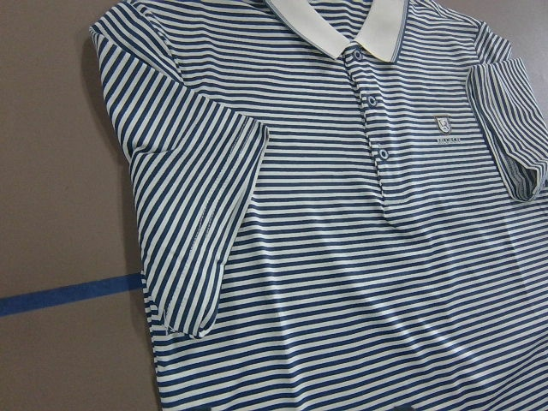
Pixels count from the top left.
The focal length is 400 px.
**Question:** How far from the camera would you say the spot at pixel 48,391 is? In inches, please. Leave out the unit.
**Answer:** 9

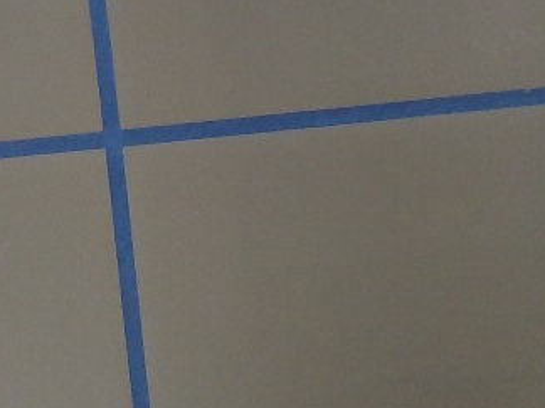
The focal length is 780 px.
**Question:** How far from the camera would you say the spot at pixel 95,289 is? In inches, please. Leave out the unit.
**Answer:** 17

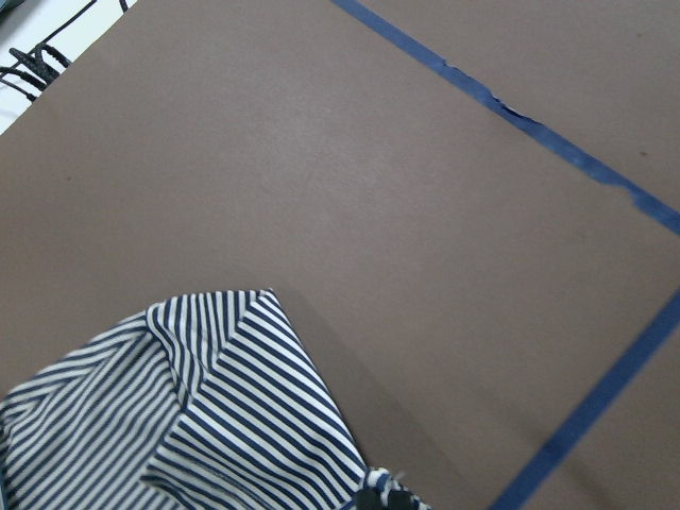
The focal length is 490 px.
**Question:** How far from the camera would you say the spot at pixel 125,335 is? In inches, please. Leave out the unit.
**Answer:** 11

